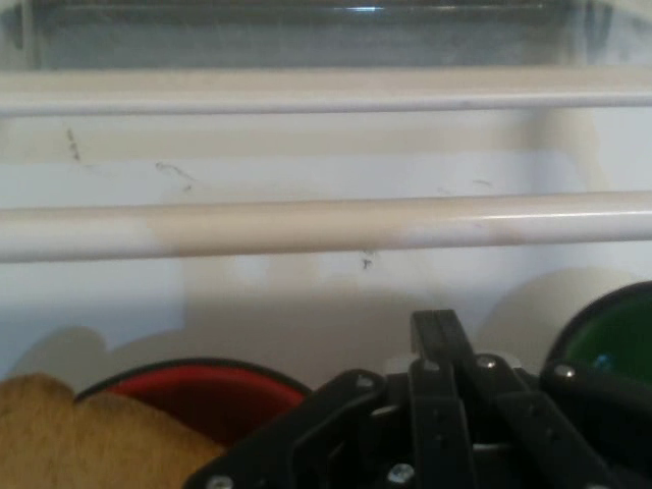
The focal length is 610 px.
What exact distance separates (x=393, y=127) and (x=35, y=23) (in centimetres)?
25.8

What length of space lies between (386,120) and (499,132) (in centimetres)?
7.4

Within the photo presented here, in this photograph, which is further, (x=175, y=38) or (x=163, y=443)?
(x=175, y=38)

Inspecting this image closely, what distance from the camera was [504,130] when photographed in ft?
1.325

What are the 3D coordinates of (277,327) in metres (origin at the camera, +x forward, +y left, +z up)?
(0.322, 0.026, -0.044)

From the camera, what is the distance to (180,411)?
24.6 cm

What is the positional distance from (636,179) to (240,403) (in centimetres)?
28.5

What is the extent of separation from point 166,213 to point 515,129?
0.267 m

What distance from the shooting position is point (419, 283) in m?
0.339

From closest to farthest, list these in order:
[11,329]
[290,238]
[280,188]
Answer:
[290,238] < [11,329] < [280,188]

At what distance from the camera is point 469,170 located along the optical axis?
38.7 cm

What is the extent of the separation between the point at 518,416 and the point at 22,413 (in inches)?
7.03

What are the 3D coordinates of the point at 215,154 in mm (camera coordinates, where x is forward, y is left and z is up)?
(390, 70, 57)

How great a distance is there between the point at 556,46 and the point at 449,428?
1.333ft

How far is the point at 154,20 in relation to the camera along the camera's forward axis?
1.454 feet

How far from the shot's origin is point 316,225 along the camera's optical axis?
217 millimetres

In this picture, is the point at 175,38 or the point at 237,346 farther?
the point at 175,38

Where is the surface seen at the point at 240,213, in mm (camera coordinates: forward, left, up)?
(219, 31, 11)

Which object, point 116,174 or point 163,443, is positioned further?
point 116,174

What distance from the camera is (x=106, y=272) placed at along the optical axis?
336mm

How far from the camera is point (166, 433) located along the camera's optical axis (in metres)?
0.235

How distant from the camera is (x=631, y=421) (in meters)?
0.126

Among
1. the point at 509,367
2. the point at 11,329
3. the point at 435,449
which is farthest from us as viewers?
the point at 11,329
